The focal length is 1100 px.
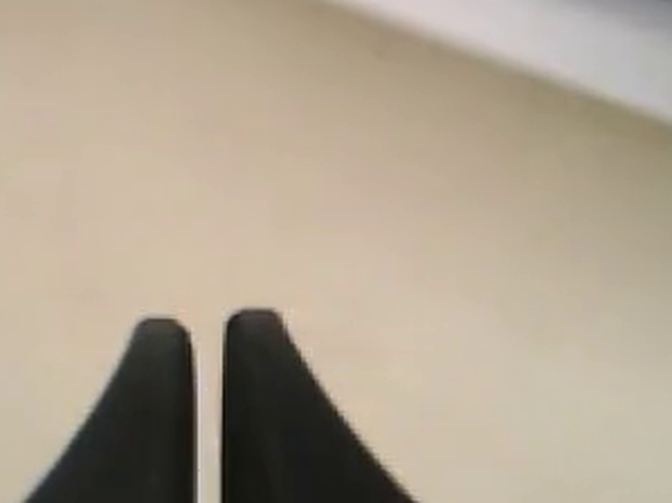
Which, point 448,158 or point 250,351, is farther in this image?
point 448,158

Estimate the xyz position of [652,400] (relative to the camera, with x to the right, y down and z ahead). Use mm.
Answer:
(63, 29, 242)

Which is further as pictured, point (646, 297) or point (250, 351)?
point (646, 297)

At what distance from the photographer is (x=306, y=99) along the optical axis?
0.27 meters

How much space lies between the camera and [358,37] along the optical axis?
273 mm

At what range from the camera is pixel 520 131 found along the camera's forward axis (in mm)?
262

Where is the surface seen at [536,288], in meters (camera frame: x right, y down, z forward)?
(0.043, 0.007, 0.251)

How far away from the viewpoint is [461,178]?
0.26 metres

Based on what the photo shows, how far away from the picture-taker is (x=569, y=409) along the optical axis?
24.3 cm

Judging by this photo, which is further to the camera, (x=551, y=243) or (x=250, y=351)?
(x=551, y=243)

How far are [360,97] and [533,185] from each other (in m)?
0.04

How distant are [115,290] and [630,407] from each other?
113mm

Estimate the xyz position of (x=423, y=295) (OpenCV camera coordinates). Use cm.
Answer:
(1.9, 0.9, 25.2)

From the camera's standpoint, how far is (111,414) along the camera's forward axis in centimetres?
9.4

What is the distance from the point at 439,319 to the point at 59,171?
9.8cm

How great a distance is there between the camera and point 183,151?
267 millimetres

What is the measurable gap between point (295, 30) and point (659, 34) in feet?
0.31

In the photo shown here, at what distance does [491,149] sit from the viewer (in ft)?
0.86

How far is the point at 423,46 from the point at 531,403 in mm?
87

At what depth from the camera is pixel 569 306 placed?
24.9 cm

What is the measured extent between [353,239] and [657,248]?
0.07m
